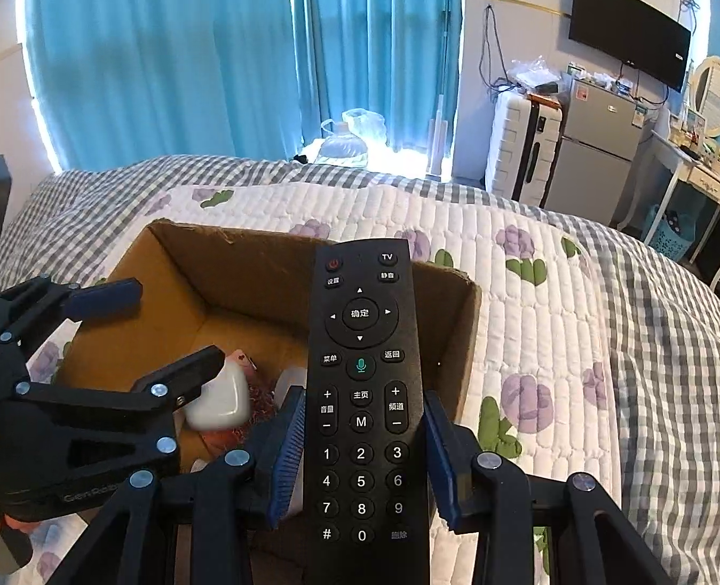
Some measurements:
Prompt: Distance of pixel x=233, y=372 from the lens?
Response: I'd estimate 205 mm.

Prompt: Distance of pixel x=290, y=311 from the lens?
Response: I'd estimate 242 mm.

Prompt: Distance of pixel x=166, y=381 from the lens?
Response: I'd estimate 119 mm.

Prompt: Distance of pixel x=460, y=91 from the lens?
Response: I'd estimate 1549 mm.

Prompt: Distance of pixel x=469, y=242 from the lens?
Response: I'd estimate 305 mm.

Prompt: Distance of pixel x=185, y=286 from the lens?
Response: I'd estimate 244 mm.

